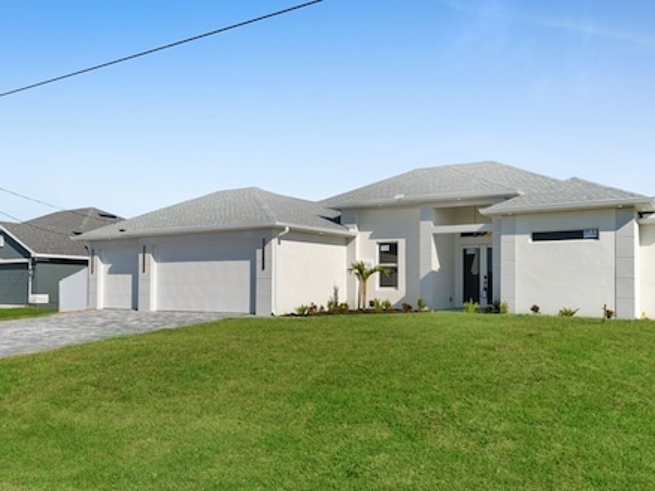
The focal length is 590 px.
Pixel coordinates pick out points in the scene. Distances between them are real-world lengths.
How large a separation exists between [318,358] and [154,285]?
43.8ft

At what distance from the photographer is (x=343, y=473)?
6.46 m

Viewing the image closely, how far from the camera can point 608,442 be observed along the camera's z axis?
7304mm

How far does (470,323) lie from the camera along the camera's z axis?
48.1 feet

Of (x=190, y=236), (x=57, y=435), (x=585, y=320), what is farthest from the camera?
(x=190, y=236)

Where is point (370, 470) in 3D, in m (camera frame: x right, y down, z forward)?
(0.48, 2.50, 6.53)

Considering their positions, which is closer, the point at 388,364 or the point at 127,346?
the point at 388,364

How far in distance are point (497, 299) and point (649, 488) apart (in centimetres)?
1358

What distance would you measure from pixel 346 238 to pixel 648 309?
10353 millimetres

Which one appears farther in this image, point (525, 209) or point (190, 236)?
point (190, 236)

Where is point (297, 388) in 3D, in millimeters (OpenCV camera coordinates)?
(-484, 2314, 9470)

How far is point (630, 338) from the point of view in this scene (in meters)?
13.6

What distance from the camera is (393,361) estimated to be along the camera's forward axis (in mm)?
10637

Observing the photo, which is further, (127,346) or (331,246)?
(331,246)

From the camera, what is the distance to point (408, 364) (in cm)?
1039

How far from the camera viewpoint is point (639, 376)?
10.2 metres

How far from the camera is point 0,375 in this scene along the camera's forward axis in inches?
447

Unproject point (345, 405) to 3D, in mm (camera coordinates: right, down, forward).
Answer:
(257, 2331, 8593)

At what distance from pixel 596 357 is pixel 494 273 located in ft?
28.9

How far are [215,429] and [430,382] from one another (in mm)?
3461

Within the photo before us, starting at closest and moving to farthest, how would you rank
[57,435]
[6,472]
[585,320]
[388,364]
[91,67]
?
[6,472] → [57,435] → [388,364] → [91,67] → [585,320]

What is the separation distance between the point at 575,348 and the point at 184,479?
327 inches

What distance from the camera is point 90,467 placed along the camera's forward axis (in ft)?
22.5
